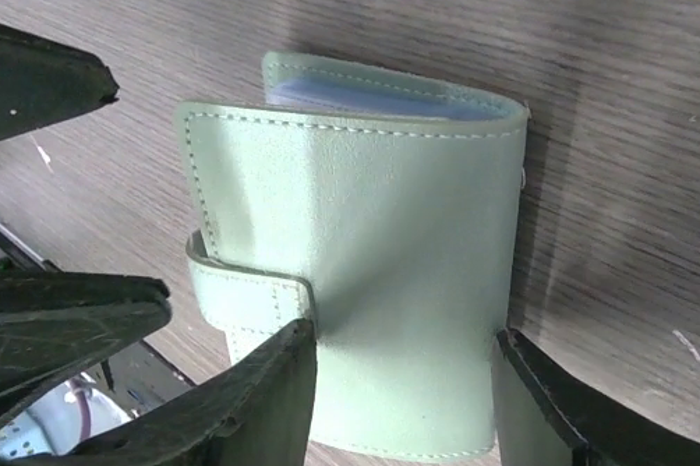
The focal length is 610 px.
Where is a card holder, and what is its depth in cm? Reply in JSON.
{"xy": [356, 179], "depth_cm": 12.8}
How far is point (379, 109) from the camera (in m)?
0.147
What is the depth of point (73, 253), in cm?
37.1
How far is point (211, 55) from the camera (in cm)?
19.1
